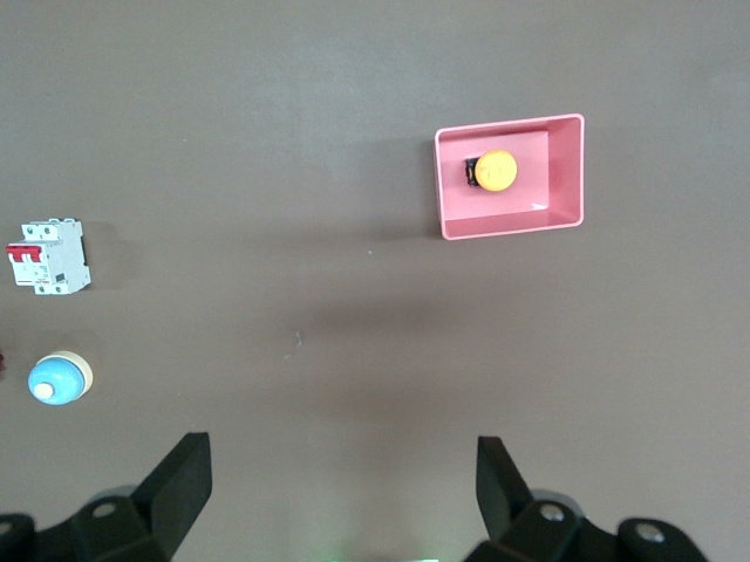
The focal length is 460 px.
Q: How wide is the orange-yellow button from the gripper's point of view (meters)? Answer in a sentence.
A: Side to side, the width of the orange-yellow button is about 0.038 m.
